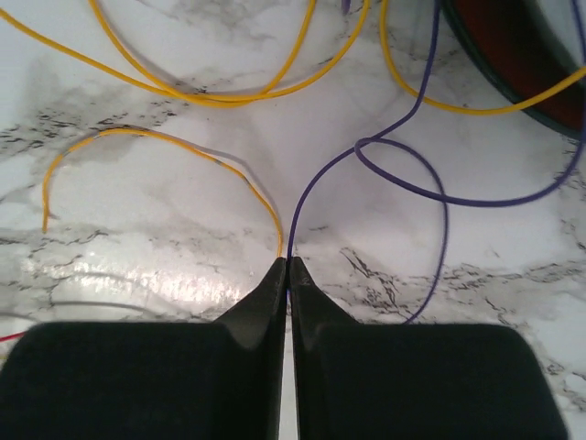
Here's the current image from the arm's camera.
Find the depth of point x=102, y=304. The depth is 16.7 cm.
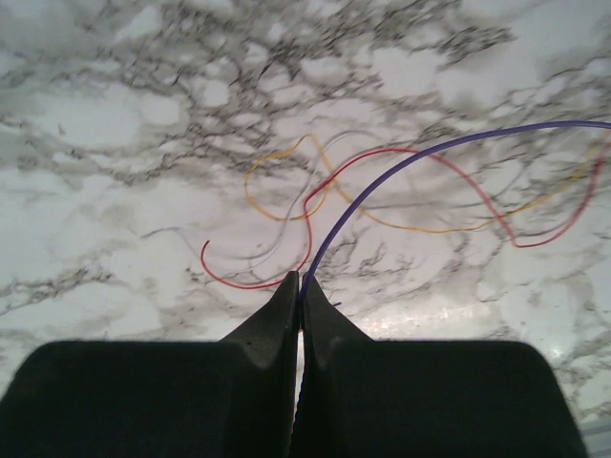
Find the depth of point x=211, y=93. The depth is 29.3 cm.
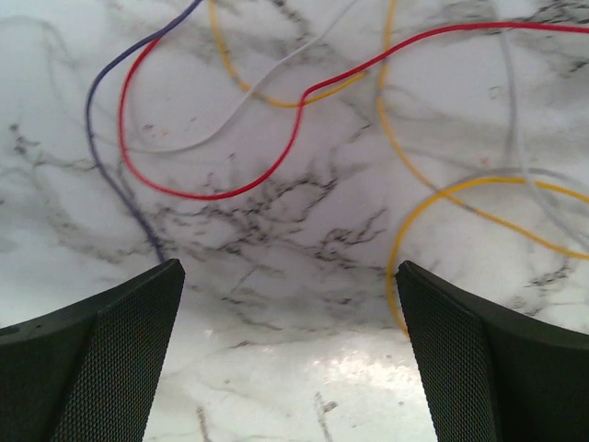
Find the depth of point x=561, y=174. The depth is 14.3 cm.
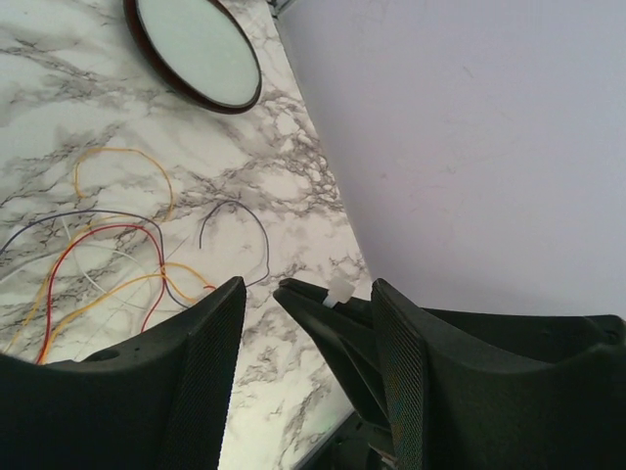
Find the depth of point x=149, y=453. The depth is 6.9 cm.
